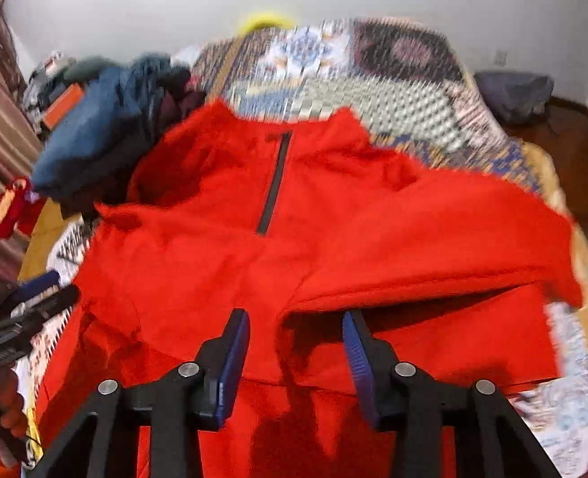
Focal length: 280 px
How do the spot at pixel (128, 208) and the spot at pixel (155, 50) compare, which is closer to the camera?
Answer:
The spot at pixel (128, 208).
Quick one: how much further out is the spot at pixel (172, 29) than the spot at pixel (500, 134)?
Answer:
Approximately 686 mm.
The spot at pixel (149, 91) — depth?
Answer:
Approximately 269 mm.
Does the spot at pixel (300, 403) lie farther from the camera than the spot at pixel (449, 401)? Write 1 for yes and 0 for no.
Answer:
1
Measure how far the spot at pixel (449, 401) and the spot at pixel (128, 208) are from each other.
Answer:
Approximately 364 mm.
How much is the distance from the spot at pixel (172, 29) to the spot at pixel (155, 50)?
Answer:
Approximately 174 mm.
